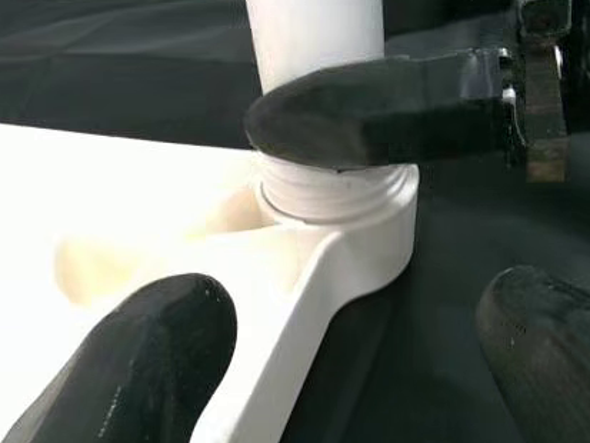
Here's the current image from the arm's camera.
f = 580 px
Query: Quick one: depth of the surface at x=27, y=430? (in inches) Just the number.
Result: 2.4
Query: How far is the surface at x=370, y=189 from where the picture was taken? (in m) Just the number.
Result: 0.200
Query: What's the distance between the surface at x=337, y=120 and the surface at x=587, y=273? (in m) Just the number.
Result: 0.134
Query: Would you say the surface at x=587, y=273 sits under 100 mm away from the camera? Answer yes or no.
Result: no
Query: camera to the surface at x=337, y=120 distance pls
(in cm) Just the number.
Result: 15.8
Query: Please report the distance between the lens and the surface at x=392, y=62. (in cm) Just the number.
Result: 15.5
